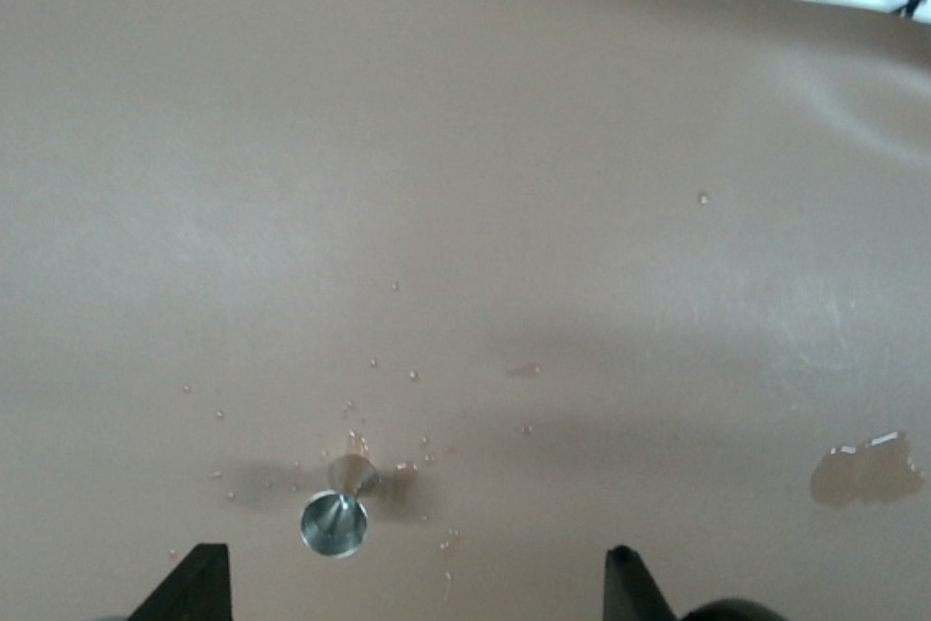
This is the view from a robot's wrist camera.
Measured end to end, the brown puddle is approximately 10 centimetres.
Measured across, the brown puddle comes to 6 centimetres.
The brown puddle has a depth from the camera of 60 centimetres.
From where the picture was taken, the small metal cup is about 45 centimetres away.
